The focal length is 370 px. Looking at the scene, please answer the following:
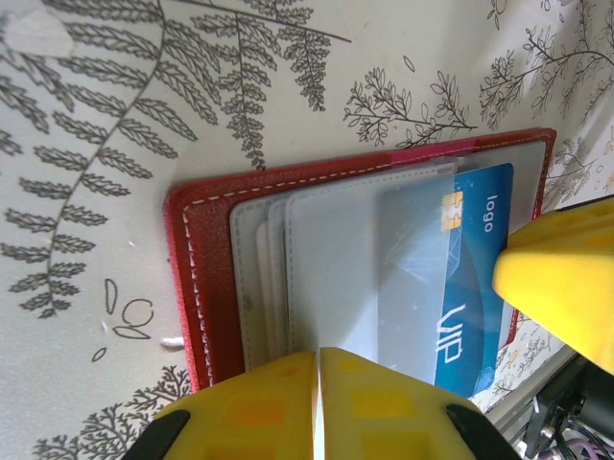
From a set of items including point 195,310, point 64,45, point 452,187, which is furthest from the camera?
point 452,187

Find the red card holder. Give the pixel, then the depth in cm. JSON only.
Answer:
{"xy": [206, 278], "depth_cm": 7.5}

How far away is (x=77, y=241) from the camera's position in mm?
61

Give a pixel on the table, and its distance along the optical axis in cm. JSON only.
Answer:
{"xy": [115, 115], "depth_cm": 5.9}

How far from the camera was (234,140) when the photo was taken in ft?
0.238

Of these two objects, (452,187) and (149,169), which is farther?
(452,187)

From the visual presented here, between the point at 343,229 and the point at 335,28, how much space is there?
44 mm

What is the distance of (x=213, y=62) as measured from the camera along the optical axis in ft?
0.214

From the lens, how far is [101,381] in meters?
0.071

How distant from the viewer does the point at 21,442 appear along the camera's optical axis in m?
0.065

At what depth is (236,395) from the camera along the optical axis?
0.069 metres

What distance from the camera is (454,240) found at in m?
0.114

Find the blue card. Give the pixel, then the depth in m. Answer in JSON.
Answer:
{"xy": [470, 297], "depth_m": 0.126}

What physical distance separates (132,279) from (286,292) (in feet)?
0.108

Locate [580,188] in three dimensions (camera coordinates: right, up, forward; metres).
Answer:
(0.153, 0.024, 0.210)

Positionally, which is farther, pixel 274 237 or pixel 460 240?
pixel 460 240

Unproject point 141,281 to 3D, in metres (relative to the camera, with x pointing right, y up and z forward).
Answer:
(-0.032, -0.009, 0.070)

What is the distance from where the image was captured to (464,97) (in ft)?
0.375

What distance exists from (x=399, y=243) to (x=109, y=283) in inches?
2.81

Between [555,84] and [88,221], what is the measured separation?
0.173m
